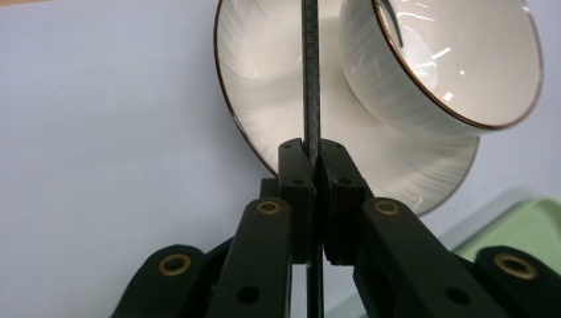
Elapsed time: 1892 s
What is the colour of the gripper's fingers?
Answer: The gripper's fingers are black.
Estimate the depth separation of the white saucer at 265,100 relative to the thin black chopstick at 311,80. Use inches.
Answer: 2.8 inches
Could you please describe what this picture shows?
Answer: A black gripper holds a thin, dark, stick-like object above white dishes with brown rims on a pale surface, with part of a light green object at the right.
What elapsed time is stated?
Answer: 1892 s
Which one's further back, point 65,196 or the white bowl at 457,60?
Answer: the white bowl at 457,60
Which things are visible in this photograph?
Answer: Black gripper, thin dark stick, white dishes, light green object
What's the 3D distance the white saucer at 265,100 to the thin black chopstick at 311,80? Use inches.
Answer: 3.0 inches
